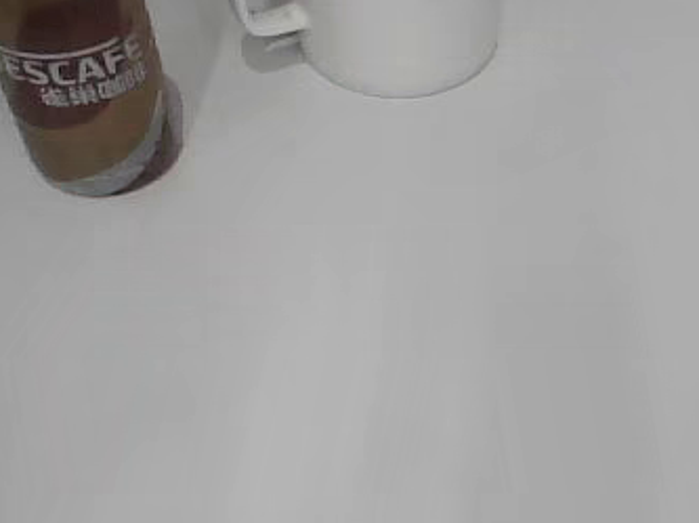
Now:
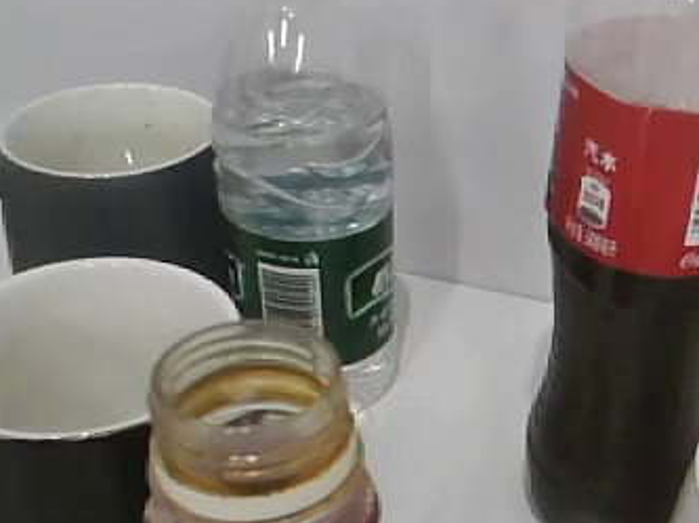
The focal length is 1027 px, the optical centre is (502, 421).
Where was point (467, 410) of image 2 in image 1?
out of view
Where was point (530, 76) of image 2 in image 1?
out of view
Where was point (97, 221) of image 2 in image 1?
out of view
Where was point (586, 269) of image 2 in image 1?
out of view
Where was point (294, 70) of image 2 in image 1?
out of view
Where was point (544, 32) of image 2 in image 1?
out of view
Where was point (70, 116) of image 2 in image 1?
out of view
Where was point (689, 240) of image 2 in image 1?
out of view
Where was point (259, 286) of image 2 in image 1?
out of view
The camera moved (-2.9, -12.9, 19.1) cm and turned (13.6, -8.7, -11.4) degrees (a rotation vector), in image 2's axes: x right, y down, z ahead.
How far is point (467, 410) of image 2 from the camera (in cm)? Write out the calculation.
Match in image 1: out of view, so can't triangulate
Depth ≈ 36.5 cm
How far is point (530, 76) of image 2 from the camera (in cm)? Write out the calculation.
Match in image 1: out of view, so can't triangulate
Depth ≈ 37.5 cm
